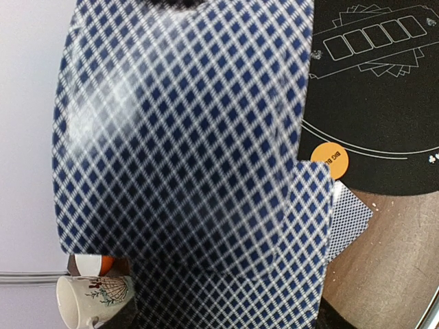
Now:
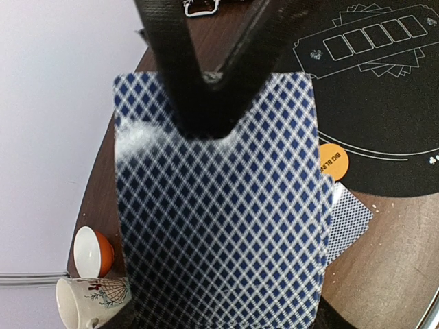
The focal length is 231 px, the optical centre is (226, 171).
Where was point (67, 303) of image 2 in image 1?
[67, 302]
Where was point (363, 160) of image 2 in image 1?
[362, 158]
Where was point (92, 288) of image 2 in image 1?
[93, 286]
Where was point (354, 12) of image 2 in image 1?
[354, 13]
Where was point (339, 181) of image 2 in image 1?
[338, 179]
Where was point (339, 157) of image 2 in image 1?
[339, 156]
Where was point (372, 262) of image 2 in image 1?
[372, 261]
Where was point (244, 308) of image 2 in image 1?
moved
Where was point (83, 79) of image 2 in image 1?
hidden
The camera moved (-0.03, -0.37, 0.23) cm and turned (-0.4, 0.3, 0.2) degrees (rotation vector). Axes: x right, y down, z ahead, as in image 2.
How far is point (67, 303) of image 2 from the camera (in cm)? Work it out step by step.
Match in image 1: (67, 302)
Lens distortion: too large to triangulate
Depth by eye ≈ 28.8 cm
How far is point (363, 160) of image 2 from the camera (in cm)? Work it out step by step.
Match in image 1: (362, 158)
Lens distortion: too large to triangulate
Depth by eye ≈ 24.6 cm
